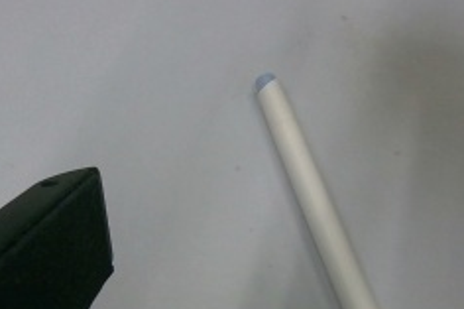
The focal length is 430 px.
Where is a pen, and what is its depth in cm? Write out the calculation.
Pixel: (329, 235)
Opposite edges: (314, 244), (345, 231)
Size in the image = √((345 - 314)² + (244 - 231)²) = 34 px
True size ≈ 1.4 cm
Depth = focal length × true size / size in the image = 430 × 1.4 / 34 = 17.7 cm
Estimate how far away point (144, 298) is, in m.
0.16
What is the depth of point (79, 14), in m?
0.22
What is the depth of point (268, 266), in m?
0.17
